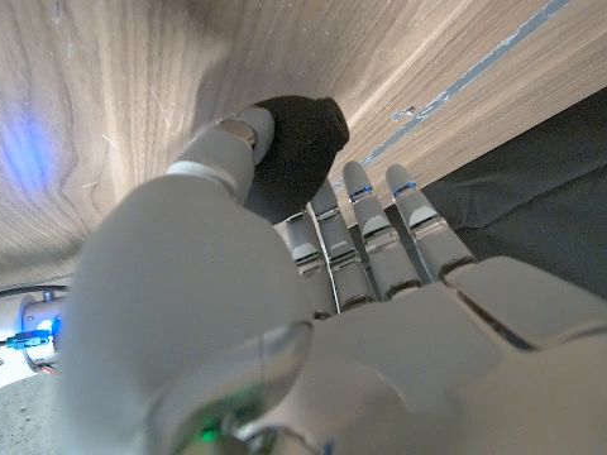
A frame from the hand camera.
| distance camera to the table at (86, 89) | 15.2cm. |
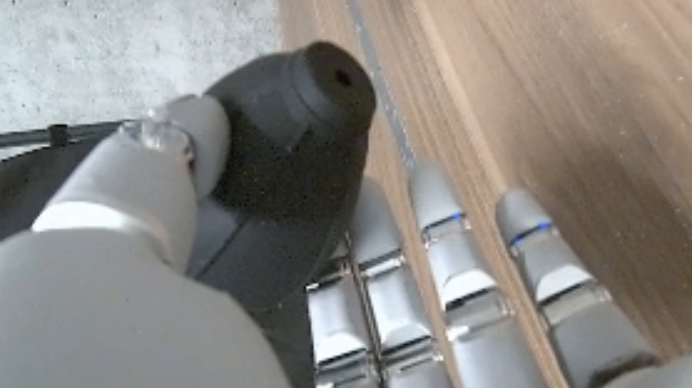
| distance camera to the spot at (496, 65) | 30.4cm. |
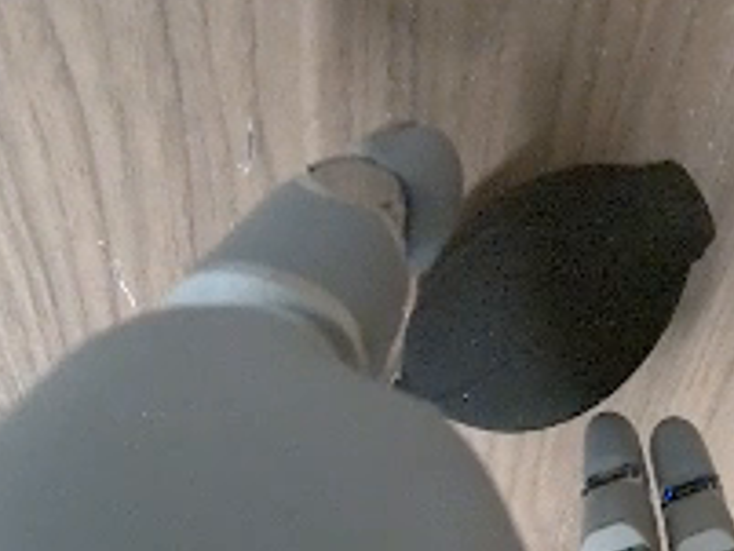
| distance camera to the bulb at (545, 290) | 18.3cm. |
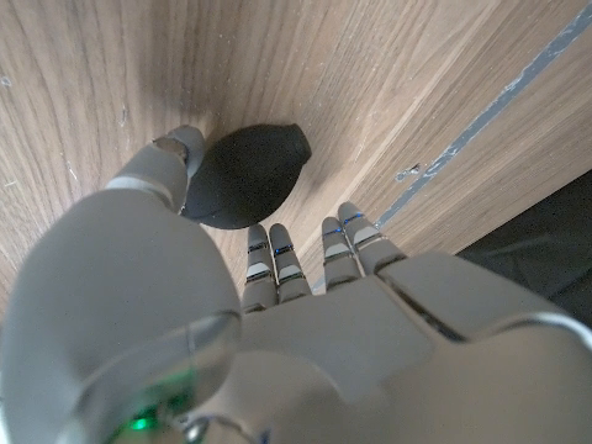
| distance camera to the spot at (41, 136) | 13.1cm. |
